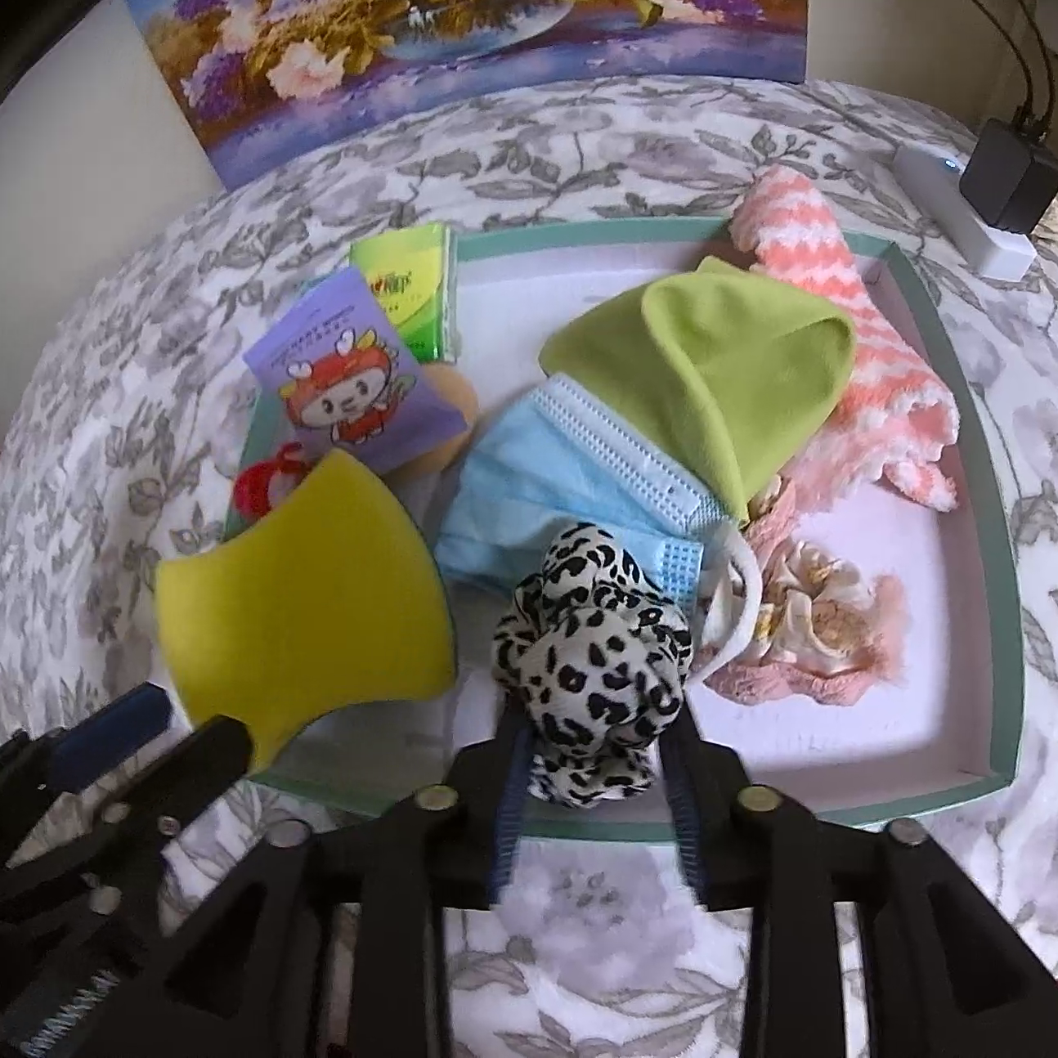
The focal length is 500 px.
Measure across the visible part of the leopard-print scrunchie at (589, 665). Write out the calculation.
True size ≈ 7.1 cm
Edges: (557, 535), (635, 795)
Apparent size = √((635 - 557)² + (795 - 535)²) = 271 px
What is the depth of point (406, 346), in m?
0.178
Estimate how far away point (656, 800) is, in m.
0.151
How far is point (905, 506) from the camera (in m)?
0.164
